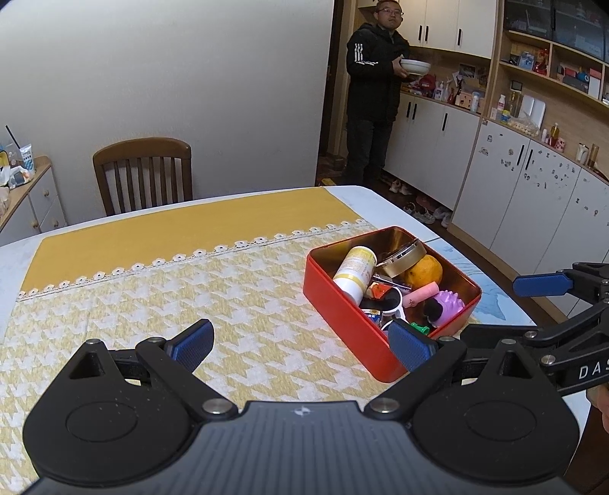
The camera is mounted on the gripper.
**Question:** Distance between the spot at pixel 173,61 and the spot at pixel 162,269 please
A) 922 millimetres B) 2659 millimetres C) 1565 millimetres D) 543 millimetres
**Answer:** A

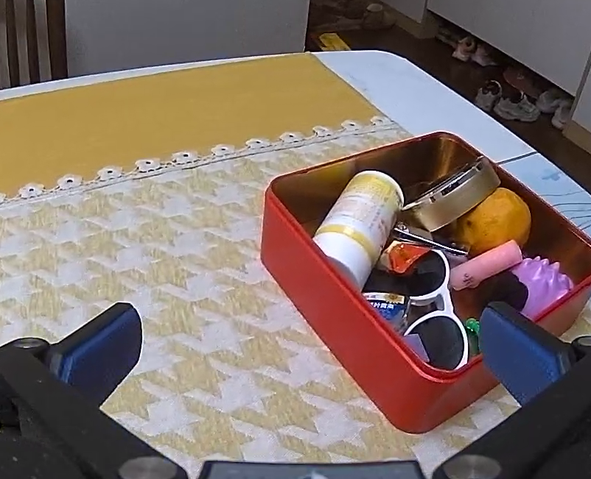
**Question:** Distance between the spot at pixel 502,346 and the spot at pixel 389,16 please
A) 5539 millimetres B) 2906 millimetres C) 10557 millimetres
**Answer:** B

